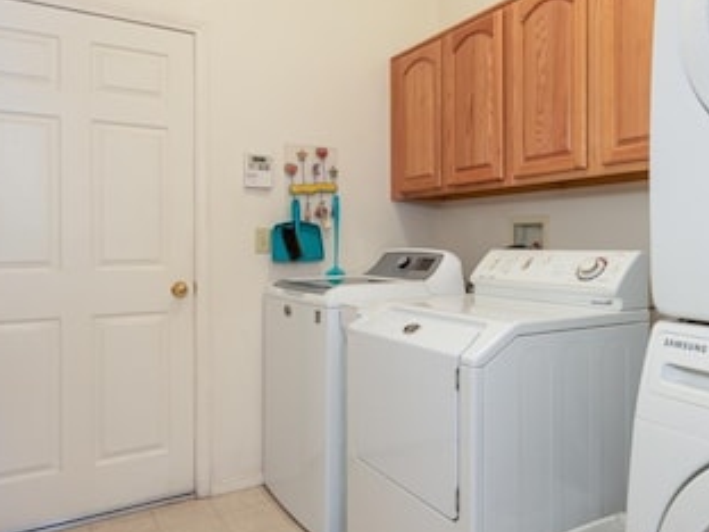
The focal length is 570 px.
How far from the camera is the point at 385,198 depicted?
9.40 feet

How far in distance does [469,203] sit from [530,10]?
3.33ft

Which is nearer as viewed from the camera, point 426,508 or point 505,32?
point 426,508

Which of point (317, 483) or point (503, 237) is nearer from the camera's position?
point (317, 483)

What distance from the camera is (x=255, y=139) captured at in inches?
101

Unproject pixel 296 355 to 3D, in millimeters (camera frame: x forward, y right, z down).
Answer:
(2260, -210, 343)

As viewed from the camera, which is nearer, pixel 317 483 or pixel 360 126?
pixel 317 483

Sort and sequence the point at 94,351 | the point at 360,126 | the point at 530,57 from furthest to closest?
1. the point at 360,126
2. the point at 94,351
3. the point at 530,57

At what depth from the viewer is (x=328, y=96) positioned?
2715mm

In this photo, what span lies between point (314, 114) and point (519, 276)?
4.29ft

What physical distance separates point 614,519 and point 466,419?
504 mm

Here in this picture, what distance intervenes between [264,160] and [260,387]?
3.31ft

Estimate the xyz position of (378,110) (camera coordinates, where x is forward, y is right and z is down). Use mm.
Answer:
(2831, 133, -778)

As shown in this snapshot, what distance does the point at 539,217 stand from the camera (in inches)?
93.4

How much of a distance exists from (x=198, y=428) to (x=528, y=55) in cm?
198

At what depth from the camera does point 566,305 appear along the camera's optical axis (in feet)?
5.40

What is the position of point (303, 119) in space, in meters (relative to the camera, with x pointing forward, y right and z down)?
(2.67, -0.22, -0.68)

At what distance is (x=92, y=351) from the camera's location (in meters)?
2.32

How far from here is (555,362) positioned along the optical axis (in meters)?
1.40

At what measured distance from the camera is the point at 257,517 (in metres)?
2.34

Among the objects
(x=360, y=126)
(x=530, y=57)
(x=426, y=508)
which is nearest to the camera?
(x=426, y=508)

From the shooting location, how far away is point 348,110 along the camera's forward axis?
9.06 ft

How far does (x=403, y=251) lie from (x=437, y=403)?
1.21 metres
